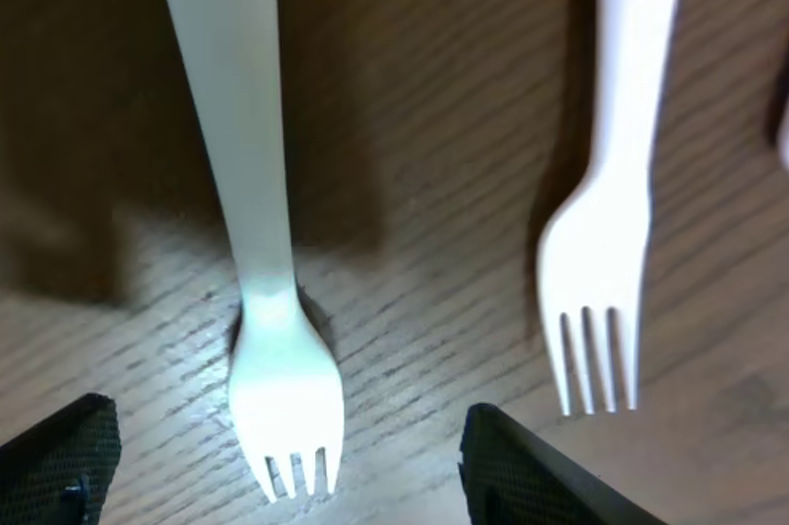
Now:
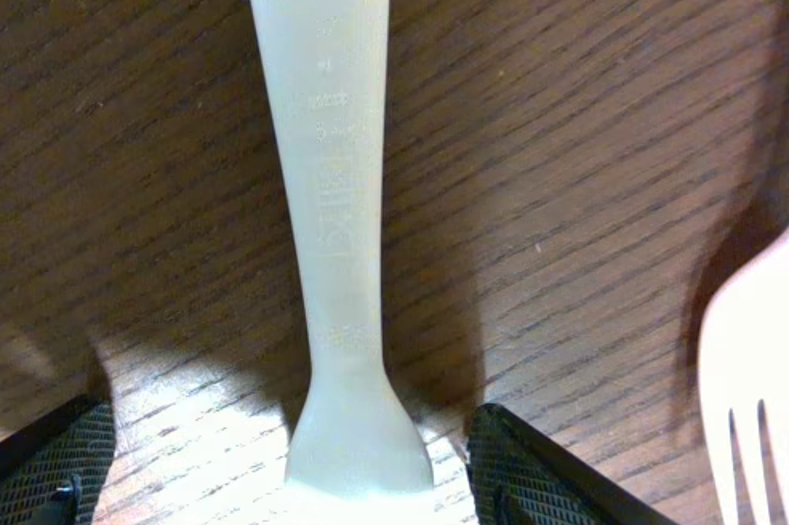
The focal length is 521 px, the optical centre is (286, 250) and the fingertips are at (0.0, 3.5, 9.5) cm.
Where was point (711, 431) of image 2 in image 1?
[552, 339]
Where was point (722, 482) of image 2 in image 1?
[560, 379]
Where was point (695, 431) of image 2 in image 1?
[541, 340]
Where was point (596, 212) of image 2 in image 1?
[454, 172]
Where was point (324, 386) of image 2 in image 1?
[253, 325]
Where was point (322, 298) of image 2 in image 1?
[245, 248]
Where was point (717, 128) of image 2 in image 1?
[537, 104]
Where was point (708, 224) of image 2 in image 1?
[537, 177]
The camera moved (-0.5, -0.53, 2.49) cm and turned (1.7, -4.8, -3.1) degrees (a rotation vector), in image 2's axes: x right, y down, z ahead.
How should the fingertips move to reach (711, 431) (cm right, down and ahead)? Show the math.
Match in image 1: (552, 339)
Lens distortion: small
Corrected for the turn = (552, 339) rotated by (-1.7, 4.8, 3.1) degrees = (605, 376)
Parallax in x = 605 − 711 = -106 px
Pixels from centre = 605 − 286 = 319 px
Depth = (focal length × move right − pixels from centre × move ahead) / parallax = (521 × (-0.5) − 319 × 2.49) / (-106) = (-260.5 − 794.31) / (-106) = -1054.81 / (-106) = 10.0 cm
Right of the camera = (x − centre x) × depth / focal length = (711 − 286) × 10.0 / 521 = 8.2 cm
Down from the camera = (y − centre y) × depth / focal length = (431 − 250) × 10.0 / 521 = 3.5 cm
From the fingertips = (right, down, depth) − fingertips = (8.2, 3.5, 10.0) − (0.0, 3.5, 9.5) = (8.2, 0.0, 0.5) cm
Between the fingers? no
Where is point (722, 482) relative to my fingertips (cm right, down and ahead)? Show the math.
Match in image 1: (560, 379)
Lens distortion: small
Corrected for the turn = (560, 379) rotated by (-1.7, 4.8, 3.1) degrees = (613, 419)
Parallax in x = 613 − 722 = -109 px
Pixels from centre = 613 − 286 = 327 px
Depth = (focal length × move right − pixels from centre × move ahead) / parallax = (521 × (-0.5) − 327 × 2.49) / (-109) = (-260.5 − 814.23) / (-109) = -1074.73 / (-109) = 9.9 cm
Right of the camera = (x − centre x) × depth / focal length = (722 − 286) × 9.9 / 521 = 8.3 cm
Down from the camera = (y − centre y) × depth / focal length = (482 − 250) × 9.9 / 521 = 4.4 cm
From the fingertips = (right, down, depth) − fingertips = (8.3, 4.4, 9.9) − (0.0, 3.5, 9.5) = (8.3, 0.9, 0.4) cm
Between the fingers? no
